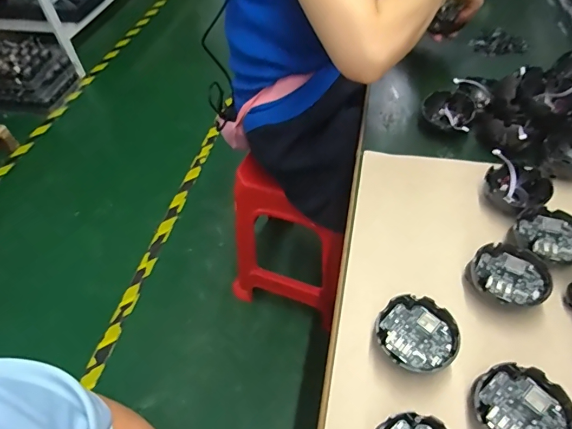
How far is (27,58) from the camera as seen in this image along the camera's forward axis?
184.6 centimetres

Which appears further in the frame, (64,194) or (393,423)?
(64,194)

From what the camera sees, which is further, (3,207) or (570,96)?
(3,207)

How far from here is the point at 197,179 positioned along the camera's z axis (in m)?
1.620

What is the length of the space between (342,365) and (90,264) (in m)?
1.216

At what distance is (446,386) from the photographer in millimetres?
363

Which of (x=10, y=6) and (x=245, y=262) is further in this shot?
(x=10, y=6)

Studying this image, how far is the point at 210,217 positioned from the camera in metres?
1.476

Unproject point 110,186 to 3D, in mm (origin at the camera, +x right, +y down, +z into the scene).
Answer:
(-707, -112, 1633)

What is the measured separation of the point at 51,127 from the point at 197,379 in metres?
1.471

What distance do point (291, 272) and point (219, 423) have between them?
0.490m

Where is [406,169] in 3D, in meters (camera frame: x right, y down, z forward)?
(0.162, -0.061, 0.545)

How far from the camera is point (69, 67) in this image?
2009mm

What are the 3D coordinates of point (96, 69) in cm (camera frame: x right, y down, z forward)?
(-105.7, -80.9, 226.2)

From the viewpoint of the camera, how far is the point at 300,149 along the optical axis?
752 mm

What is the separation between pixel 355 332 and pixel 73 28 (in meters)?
2.246

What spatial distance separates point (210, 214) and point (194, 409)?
664 mm

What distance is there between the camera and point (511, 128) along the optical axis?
0.517m

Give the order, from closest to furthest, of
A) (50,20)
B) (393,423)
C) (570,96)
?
1. (393,423)
2. (570,96)
3. (50,20)

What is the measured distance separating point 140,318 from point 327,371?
101.9cm

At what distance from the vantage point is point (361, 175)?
542 mm

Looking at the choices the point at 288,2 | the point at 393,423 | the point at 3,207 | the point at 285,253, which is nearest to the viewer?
the point at 393,423

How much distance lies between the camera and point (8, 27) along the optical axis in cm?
204.6
